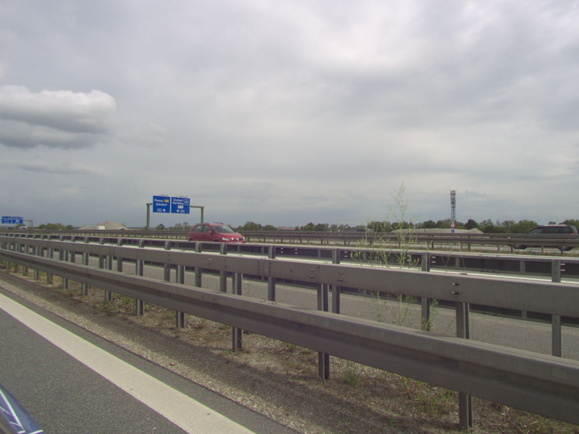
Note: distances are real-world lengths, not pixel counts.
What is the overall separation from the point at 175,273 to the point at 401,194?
922cm

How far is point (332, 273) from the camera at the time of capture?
36.6 ft

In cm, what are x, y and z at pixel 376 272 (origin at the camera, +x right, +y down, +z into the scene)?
(260, 163, 1101)

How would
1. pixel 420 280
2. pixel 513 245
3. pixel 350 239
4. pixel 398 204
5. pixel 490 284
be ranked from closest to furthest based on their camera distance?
1. pixel 398 204
2. pixel 490 284
3. pixel 420 280
4. pixel 513 245
5. pixel 350 239

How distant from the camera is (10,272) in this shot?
12.3 m

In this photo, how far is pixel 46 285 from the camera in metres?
9.29

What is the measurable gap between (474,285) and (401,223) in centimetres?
595

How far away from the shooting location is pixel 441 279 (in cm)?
969

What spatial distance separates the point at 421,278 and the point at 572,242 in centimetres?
1073

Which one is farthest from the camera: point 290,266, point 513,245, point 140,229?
point 140,229

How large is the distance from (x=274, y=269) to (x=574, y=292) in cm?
795

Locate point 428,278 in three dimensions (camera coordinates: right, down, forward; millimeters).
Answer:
(3746, 1596, 9834)

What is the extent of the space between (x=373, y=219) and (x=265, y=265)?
9712 mm

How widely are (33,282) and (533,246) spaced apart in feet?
70.4

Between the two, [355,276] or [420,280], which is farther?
[355,276]

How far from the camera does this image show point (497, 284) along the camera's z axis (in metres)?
8.76

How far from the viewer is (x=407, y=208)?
4022 mm

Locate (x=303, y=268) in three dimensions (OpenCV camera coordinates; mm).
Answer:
(476, 1700, 12591)

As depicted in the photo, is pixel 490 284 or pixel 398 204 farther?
pixel 490 284

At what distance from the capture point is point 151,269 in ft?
41.6

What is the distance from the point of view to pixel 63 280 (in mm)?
10064

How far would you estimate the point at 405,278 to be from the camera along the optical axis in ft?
32.5

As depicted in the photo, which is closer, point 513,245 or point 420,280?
point 420,280
